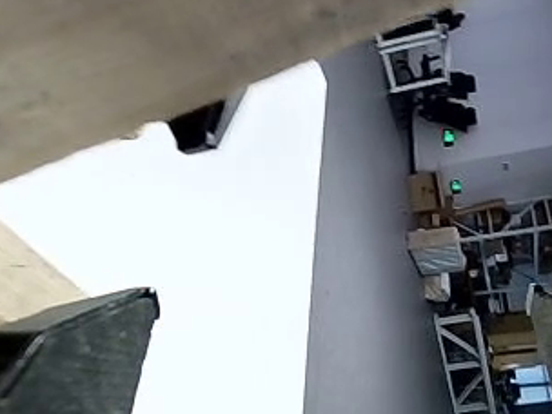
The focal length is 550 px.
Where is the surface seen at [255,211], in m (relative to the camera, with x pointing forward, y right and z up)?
(0.491, -0.018, -0.005)

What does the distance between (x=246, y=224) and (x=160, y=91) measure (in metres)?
0.38

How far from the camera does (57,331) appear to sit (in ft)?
0.23

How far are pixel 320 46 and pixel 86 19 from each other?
3.2 cm

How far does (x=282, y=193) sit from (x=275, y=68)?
0.47 metres

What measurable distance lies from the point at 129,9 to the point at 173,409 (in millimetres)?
294

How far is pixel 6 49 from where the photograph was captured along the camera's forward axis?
3.06 inches

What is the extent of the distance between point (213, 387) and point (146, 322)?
0.963 ft

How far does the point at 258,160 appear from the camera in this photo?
51.7cm

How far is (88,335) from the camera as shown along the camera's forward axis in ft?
0.25

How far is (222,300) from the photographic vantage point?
0.41 m

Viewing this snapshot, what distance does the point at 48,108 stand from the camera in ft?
0.29

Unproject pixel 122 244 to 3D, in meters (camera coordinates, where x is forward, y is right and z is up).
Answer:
(0.322, -0.087, -0.022)

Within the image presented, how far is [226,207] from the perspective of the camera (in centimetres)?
44.4

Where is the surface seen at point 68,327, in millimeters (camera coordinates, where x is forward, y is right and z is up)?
(72, -27, -16)

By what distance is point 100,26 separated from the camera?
0.08 meters

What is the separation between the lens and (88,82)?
8.4cm
